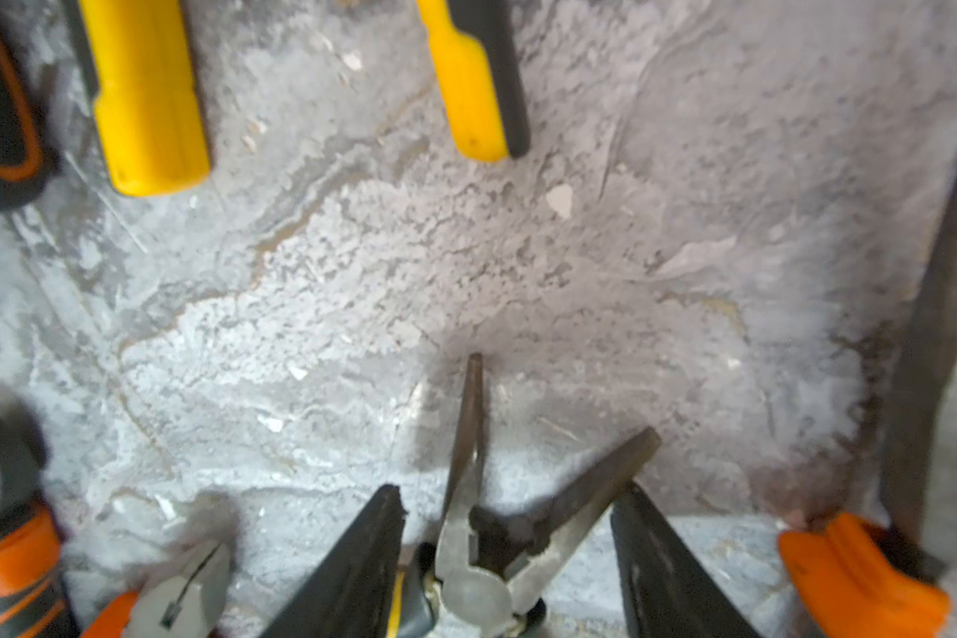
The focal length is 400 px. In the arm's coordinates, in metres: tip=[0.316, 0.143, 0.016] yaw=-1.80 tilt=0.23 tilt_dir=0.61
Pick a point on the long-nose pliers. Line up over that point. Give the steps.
Long-nose pliers: pixel (476, 582)
Going straight down, the gripper lands at: (519, 487)
Offset right in the picture ≈ -0.008 m
Offset up in the picture ≈ -0.018 m
Picture right, in the arm's axes = (cos(yaw), sin(yaw)) = (cos(-1.80), sin(-1.80)) = (-0.227, -0.974)
Picture up, in the arm's axes = (-sin(yaw), cos(yaw)) = (0.974, -0.227)
Move = offset right × picture right + offset up × picture up = -0.008 × (-0.227, -0.974) + (-0.018) × (0.974, -0.227) = (-0.016, 0.012) m
New position = tip + move = (0.316, 0.143) + (-0.016, 0.012) = (0.300, 0.155) m
Distance to move = √((-0.016)² + 0.012²) = 0.02000 m
Lined up before the move (within 0.02 m)? 0.02000 ≥ 0.02, so no
